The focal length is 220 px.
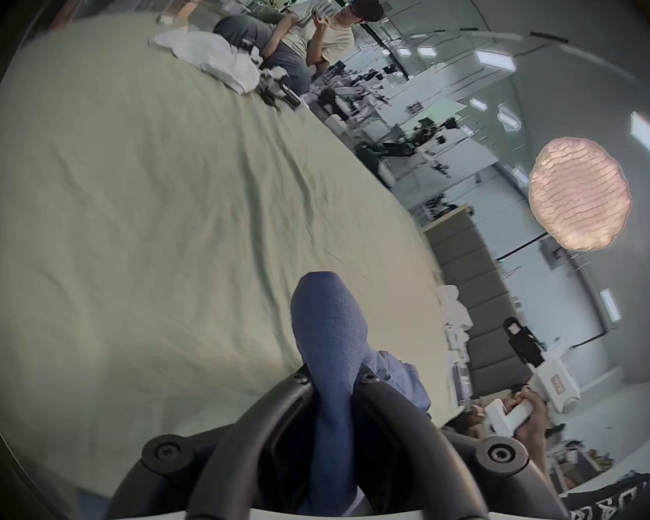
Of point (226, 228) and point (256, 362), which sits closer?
point (256, 362)

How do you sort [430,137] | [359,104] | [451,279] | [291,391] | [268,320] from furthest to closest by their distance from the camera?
[359,104] > [430,137] > [451,279] > [268,320] > [291,391]

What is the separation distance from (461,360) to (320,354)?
1.088m

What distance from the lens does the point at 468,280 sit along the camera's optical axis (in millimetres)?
1087

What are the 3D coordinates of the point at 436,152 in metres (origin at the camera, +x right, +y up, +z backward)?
(1.879, 1.867, -3.191)

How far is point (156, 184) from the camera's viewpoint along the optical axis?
20.4 centimetres

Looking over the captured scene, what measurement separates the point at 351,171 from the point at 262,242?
0.654 metres

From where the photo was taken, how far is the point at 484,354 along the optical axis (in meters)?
0.850

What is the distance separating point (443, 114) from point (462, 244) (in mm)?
3488

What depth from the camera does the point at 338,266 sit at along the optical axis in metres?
0.424

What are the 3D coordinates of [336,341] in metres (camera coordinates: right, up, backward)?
(0.005, -0.037, -0.097)

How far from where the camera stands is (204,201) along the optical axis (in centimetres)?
25.3

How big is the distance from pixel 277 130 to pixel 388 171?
2.634 meters

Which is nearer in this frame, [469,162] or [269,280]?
[269,280]

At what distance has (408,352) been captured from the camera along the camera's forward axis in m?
0.487

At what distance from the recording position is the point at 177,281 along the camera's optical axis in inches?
7.39

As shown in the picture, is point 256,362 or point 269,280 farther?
point 269,280

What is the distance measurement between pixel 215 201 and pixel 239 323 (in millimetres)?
160

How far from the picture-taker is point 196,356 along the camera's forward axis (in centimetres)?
17.3

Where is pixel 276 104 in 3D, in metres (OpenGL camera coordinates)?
(-0.164, 0.507, -0.604)

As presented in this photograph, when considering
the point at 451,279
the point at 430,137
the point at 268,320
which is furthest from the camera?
the point at 430,137

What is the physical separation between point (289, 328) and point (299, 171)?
357 millimetres

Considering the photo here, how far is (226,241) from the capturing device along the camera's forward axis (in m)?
0.255
